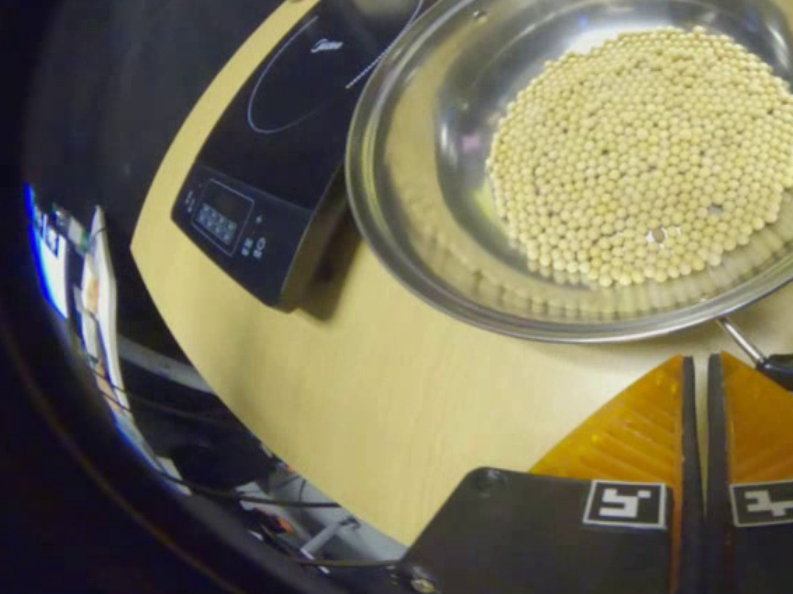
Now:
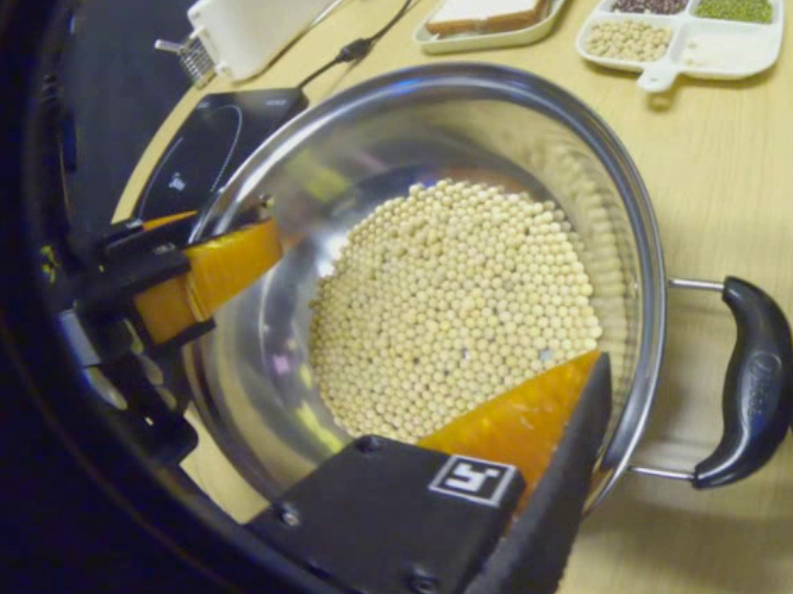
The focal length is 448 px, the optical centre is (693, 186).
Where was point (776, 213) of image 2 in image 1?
out of view
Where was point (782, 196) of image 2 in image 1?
out of view
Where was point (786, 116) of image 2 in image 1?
out of view
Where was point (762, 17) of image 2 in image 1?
out of view
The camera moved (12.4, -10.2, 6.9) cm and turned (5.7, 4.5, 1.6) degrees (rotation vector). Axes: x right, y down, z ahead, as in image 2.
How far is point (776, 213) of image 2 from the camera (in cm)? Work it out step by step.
Same point in image 1: out of view, so can't triangulate
Estimated depth ≈ 25.0 cm
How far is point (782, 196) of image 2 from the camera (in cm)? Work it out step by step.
Same point in image 1: out of view, so can't triangulate
Estimated depth ≈ 25.7 cm
